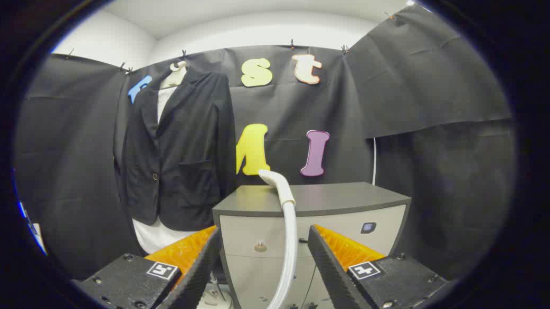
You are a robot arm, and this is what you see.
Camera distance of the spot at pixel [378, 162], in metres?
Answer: 0.89 m.
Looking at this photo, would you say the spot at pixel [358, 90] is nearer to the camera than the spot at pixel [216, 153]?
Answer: No.
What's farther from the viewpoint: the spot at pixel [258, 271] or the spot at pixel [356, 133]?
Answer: The spot at pixel [356, 133].
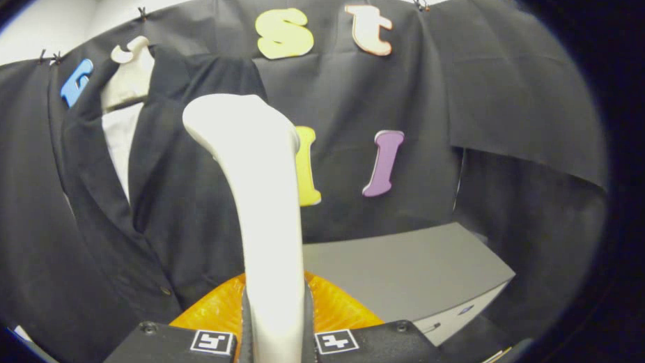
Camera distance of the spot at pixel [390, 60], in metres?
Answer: 0.71 m.
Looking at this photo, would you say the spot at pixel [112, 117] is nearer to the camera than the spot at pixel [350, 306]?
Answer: No.
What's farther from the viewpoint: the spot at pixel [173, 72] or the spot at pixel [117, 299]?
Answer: The spot at pixel [117, 299].
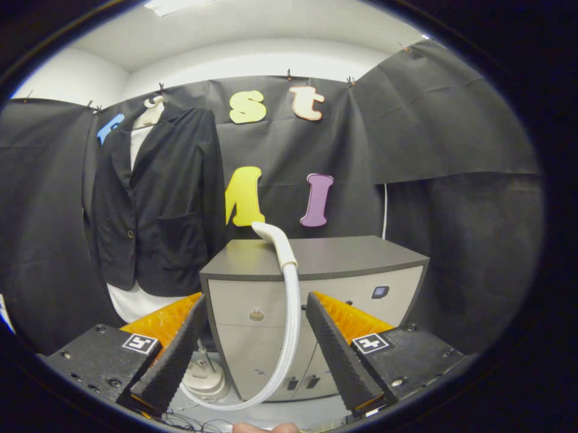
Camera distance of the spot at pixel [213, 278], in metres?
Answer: 0.34 m.
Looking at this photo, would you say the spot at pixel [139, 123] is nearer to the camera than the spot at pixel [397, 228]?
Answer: Yes.
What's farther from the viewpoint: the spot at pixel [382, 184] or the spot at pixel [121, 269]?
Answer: The spot at pixel [382, 184].
